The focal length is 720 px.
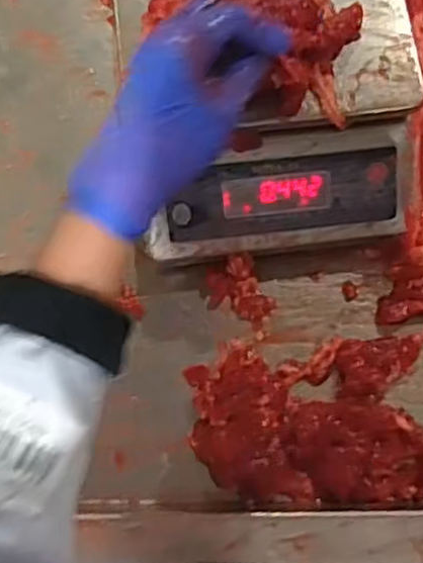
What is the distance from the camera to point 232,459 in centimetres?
54.7

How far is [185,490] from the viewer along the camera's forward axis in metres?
0.56

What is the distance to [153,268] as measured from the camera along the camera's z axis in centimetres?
60.2

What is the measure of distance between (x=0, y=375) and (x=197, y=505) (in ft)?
0.83

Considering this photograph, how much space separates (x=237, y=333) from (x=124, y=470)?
137 millimetres

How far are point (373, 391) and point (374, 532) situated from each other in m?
0.10

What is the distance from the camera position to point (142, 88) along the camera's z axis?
38.1 cm

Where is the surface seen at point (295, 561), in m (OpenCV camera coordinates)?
(0.060, 0.196, 0.511)

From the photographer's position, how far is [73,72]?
26.19 inches

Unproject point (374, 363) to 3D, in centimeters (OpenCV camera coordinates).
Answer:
(12.8, 6.3, 55.7)

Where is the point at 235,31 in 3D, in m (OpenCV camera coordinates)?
(0.014, -0.141, 0.397)

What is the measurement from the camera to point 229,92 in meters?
0.40

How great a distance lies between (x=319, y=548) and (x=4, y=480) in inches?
10.24

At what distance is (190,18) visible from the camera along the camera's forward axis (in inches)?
15.35

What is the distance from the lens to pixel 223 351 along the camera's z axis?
0.57 m

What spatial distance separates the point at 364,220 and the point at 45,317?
0.30 metres

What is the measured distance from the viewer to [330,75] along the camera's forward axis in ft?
1.69
